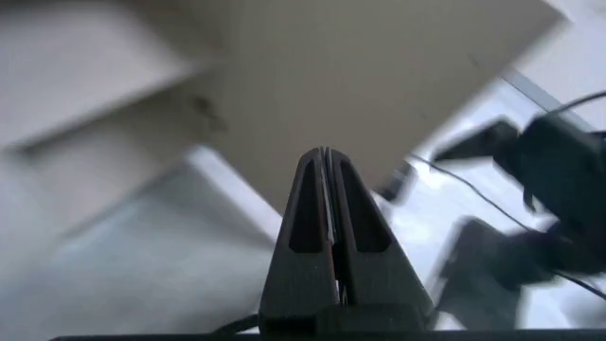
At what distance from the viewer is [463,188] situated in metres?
1.25

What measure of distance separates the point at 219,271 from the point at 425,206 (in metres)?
0.74

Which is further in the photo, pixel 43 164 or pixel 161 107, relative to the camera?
pixel 161 107

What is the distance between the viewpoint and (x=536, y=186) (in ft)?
0.67

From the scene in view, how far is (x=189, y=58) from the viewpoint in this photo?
1.778ft

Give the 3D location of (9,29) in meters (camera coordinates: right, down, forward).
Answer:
(-0.435, -0.216, 0.451)

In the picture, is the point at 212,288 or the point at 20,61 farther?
the point at 212,288

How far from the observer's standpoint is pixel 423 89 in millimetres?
440

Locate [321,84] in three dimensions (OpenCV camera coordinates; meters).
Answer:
(0.031, -0.152, 0.520)

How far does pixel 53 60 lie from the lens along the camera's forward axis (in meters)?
0.45

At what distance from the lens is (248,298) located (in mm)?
760

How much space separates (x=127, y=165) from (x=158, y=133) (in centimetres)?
11.4

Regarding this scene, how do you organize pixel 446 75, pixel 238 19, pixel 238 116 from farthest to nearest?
pixel 238 116 > pixel 238 19 > pixel 446 75

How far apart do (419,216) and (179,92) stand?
845 millimetres

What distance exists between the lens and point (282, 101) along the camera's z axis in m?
0.58

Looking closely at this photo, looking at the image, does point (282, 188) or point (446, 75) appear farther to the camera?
point (282, 188)

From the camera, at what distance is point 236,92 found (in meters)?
0.63

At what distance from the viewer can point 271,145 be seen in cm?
68.1

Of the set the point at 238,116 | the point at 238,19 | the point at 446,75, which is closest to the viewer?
the point at 446,75

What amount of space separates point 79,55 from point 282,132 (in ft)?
1.18

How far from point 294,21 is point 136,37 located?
0.28 metres

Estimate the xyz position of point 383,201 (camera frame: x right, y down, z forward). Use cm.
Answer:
(27.2, 8.8, 103.4)

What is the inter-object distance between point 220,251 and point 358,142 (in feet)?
1.53
